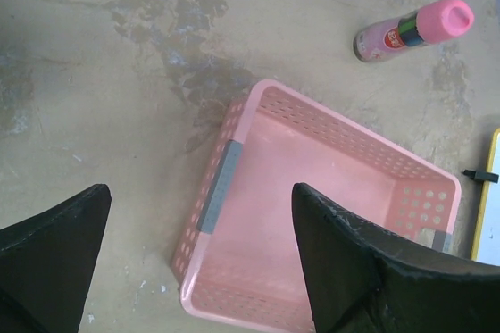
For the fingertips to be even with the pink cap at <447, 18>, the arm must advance 233 mm.
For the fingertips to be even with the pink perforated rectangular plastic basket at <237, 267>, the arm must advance 67 mm.
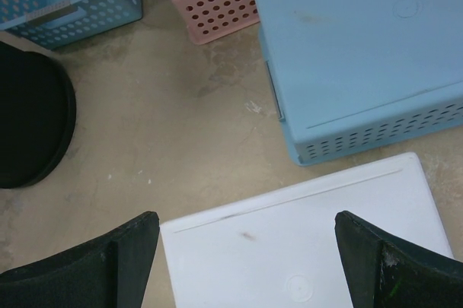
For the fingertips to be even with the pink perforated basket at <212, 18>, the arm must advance 334 mm.
